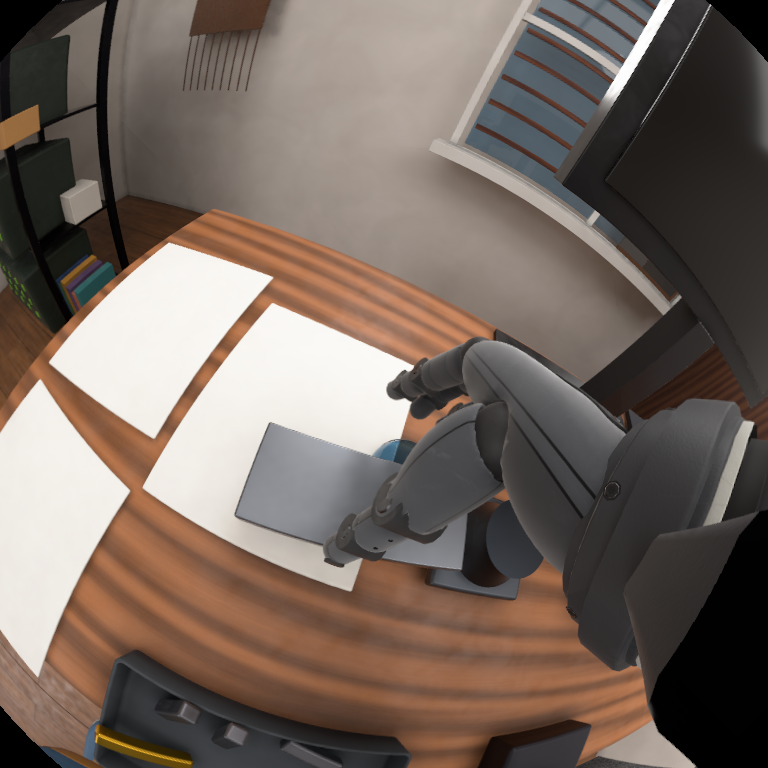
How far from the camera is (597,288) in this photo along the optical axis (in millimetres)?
1285

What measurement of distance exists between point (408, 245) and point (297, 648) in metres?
1.641

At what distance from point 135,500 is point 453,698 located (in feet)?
1.222

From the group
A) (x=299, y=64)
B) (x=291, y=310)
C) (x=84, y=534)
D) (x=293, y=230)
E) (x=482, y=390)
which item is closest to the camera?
(x=482, y=390)

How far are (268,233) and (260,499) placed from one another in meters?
0.464

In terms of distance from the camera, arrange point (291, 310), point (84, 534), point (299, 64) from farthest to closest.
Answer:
point (299, 64) → point (291, 310) → point (84, 534)

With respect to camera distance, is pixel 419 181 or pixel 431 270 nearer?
pixel 419 181

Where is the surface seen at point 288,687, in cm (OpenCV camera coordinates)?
(-8.3, 26.5, 15.8)

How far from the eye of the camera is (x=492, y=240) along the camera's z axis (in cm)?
132.4

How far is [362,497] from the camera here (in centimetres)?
21.6

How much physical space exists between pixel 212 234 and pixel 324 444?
447mm

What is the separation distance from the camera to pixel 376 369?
372mm

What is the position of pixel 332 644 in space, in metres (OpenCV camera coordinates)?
(-0.046, 0.232, 0.196)

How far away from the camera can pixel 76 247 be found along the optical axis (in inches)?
28.72

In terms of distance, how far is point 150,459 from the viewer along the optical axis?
22.9 cm

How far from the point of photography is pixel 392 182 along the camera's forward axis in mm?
1242

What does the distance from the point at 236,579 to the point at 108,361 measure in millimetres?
285

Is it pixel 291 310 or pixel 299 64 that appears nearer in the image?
pixel 291 310

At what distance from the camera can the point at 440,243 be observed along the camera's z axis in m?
1.429

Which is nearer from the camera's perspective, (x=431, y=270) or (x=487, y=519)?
(x=487, y=519)

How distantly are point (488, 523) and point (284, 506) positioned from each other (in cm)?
16.7

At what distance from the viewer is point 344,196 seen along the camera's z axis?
1359 mm

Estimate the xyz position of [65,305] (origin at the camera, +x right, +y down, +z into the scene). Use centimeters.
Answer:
(-136.1, -33.6, 73.8)
